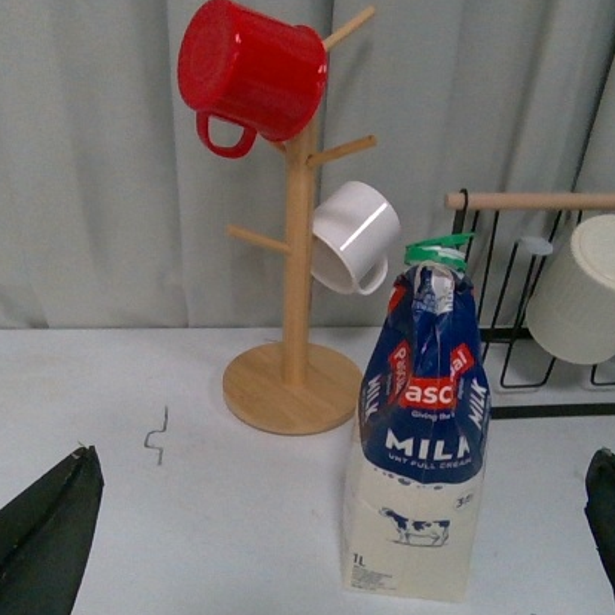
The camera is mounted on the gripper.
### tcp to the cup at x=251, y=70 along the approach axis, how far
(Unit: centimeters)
29.5 centimetres

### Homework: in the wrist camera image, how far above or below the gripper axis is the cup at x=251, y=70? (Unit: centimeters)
up 2.7 centimetres

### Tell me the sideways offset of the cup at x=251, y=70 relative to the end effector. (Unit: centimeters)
left 2.4 centimetres

